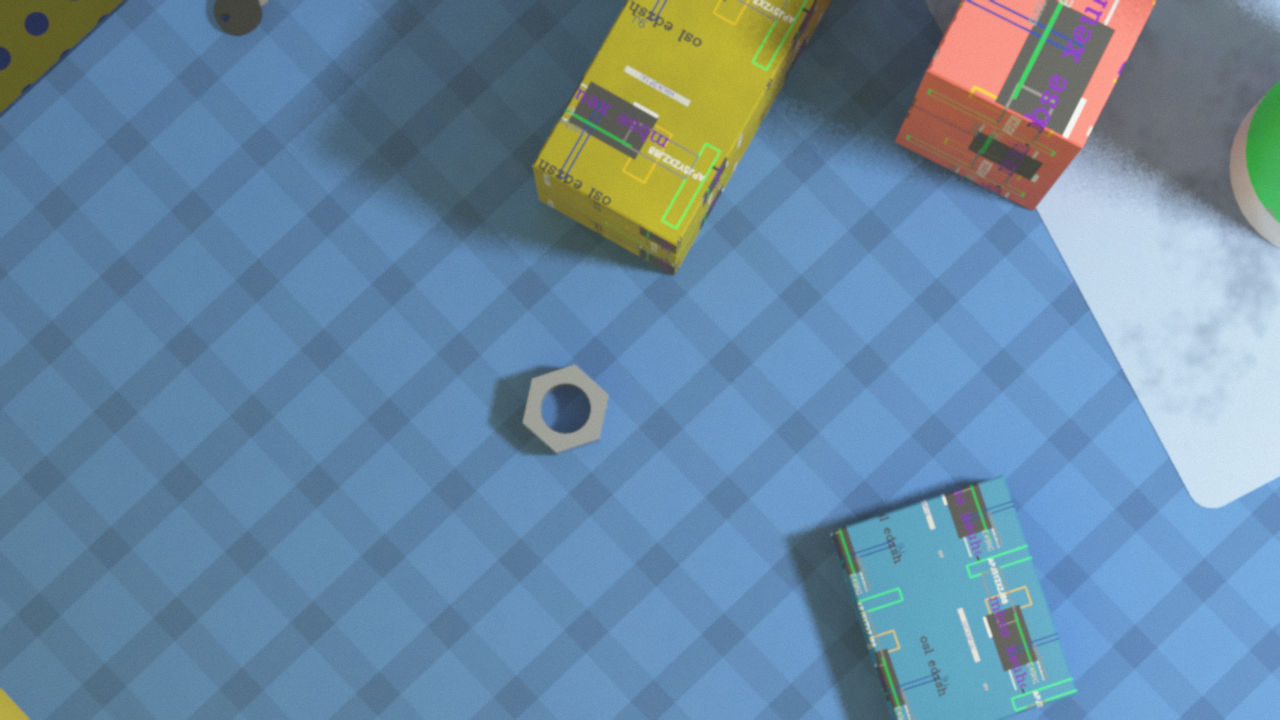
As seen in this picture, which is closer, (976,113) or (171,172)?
(976,113)

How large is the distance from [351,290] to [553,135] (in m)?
0.14

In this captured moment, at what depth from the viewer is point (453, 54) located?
4.975 feet

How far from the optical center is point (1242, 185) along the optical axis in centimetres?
148.9

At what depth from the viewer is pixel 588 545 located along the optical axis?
1496mm

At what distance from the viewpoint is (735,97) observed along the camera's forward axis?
1.42 m

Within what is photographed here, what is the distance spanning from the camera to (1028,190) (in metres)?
1.47

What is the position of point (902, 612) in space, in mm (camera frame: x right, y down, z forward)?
(106, 102, 1466)

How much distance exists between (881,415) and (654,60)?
0.19 m

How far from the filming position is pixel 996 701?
146.2cm

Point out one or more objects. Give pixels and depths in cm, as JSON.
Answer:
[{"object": "box", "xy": [954, 608], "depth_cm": 146.6}]

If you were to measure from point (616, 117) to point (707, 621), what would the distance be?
0.723ft

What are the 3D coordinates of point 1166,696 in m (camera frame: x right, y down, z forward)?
(0.217, 0.139, 1.490)

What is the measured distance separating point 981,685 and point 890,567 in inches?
2.36

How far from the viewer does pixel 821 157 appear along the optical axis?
1512 mm

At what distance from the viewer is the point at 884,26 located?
151.8cm

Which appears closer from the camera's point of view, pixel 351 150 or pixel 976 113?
pixel 976 113
